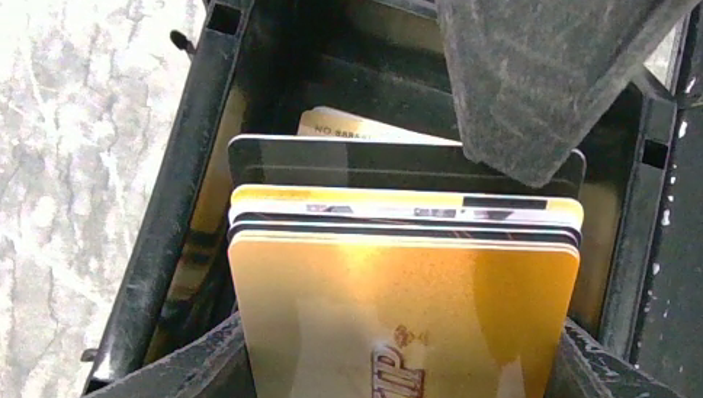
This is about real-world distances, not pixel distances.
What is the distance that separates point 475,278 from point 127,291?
8.2 cm

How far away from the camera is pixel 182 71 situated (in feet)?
0.765

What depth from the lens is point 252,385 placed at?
0.360 ft

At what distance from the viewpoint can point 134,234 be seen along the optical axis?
222 mm

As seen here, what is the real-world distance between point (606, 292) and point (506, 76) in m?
0.093

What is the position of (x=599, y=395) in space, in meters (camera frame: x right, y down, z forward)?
(0.034, 0.027, 0.081)

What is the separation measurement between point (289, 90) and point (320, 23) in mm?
25

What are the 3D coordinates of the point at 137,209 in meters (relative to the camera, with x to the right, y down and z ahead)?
(-0.071, 0.004, 0.223)

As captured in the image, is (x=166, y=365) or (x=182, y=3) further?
(x=182, y=3)

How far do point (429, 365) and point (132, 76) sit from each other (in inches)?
6.62

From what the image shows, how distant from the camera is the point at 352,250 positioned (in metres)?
0.095

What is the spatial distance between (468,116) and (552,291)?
0.033 meters

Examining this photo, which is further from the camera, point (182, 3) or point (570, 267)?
point (182, 3)

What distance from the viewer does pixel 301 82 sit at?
0.759ft

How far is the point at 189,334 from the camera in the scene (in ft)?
0.512

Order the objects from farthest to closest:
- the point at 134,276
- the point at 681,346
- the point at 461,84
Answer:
the point at 681,346, the point at 134,276, the point at 461,84

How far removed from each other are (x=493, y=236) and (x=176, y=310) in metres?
0.085

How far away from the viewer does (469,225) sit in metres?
0.092

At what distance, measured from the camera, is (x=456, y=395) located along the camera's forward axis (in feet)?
0.367

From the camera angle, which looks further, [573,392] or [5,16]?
[5,16]

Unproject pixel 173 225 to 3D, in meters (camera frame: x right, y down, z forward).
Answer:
(-0.039, 0.006, 0.145)

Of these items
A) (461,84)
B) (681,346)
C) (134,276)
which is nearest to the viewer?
(461,84)

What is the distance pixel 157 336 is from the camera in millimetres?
144
